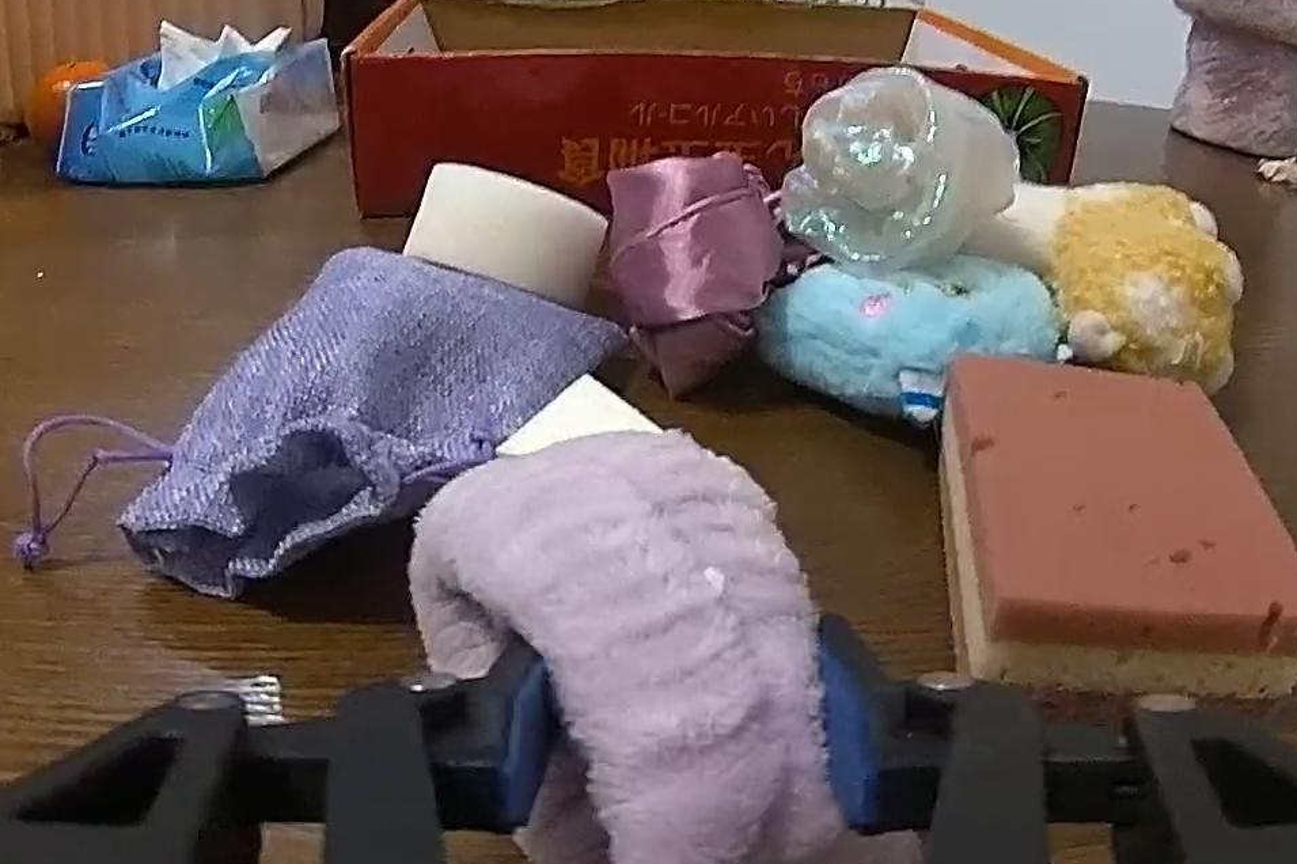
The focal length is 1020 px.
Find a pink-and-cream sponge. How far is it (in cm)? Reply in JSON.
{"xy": [1104, 530], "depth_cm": 19.0}
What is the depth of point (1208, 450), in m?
0.220
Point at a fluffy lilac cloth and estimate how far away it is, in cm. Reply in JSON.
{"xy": [643, 612], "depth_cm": 12.8}
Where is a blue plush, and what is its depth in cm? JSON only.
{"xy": [901, 326], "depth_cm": 26.8}
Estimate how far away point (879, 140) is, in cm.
27.7
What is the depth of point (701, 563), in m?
0.139
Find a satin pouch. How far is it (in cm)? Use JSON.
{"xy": [697, 258], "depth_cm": 27.8}
